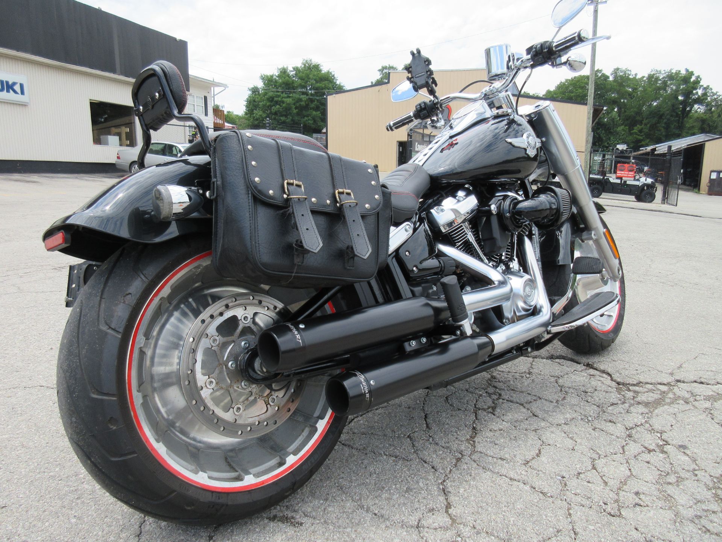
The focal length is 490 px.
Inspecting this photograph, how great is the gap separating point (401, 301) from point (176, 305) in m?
0.71

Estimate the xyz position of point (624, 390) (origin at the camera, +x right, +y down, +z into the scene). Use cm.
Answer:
(138, 62, 254)

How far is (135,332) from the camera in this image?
1274mm

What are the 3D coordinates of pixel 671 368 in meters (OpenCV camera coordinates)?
(1.80, 0.57, 2.82)

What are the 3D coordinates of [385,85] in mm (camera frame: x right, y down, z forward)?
(1192, -9102, 23844)

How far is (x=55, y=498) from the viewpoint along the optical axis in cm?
156

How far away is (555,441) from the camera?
80.0 inches

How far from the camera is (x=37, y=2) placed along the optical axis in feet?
53.7

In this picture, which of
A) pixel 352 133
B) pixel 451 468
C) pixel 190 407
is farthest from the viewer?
pixel 352 133

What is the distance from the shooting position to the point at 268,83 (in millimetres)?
61906

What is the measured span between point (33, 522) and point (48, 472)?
272mm

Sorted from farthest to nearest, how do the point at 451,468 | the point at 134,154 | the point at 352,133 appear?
the point at 352,133, the point at 134,154, the point at 451,468

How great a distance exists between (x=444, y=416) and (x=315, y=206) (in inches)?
51.6

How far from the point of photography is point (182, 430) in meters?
1.43

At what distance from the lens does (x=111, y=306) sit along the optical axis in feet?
4.09

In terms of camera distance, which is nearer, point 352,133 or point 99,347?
point 99,347

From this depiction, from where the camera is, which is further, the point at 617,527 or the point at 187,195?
the point at 617,527

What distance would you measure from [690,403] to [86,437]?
2.61 metres

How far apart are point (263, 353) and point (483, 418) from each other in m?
1.26

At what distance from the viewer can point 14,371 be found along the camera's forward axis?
7.98ft

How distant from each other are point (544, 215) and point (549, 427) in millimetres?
944

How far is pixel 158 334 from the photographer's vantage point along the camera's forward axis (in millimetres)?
1375

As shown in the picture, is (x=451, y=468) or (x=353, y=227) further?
(x=451, y=468)
